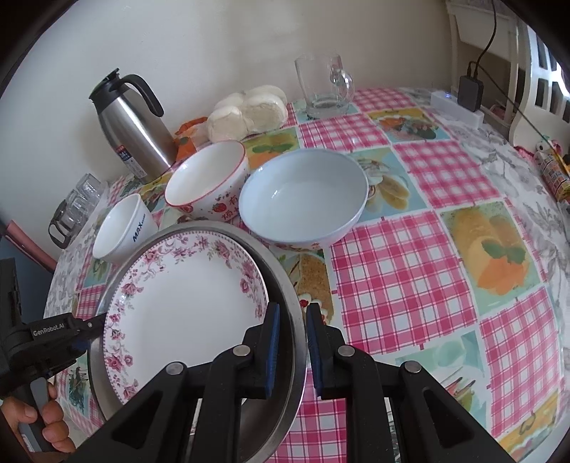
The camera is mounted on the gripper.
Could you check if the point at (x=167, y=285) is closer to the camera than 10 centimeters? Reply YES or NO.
NO
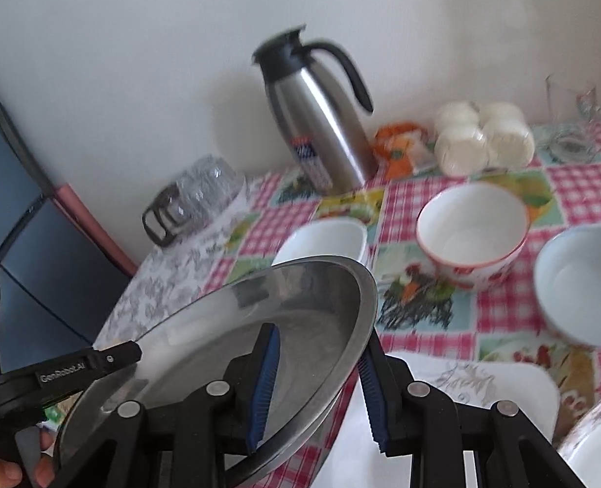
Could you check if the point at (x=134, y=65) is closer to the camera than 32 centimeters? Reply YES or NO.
NO
